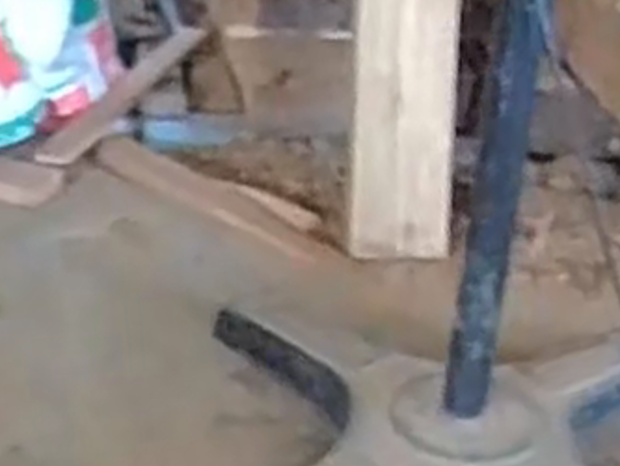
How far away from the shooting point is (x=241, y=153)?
1.870 m

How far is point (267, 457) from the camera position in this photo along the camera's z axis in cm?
128.3

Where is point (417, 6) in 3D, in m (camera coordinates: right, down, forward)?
(0.124, -0.260, 1.596)

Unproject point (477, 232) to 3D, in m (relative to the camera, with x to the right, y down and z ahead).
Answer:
(0.143, -0.001, 1.187)

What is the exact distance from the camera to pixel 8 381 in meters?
1.344

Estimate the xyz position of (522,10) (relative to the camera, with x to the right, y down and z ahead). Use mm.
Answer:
(169, -177, 1103)

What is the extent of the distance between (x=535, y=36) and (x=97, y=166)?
807 mm

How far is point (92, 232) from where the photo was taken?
5.434 ft

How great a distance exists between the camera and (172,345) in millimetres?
1404

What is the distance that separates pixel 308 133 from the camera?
183.6 centimetres

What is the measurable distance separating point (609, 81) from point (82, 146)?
0.668 metres

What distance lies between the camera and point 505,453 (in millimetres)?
1246

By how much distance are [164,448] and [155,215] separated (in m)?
0.464

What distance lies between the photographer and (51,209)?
1.681 m

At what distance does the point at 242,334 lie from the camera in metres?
1.430
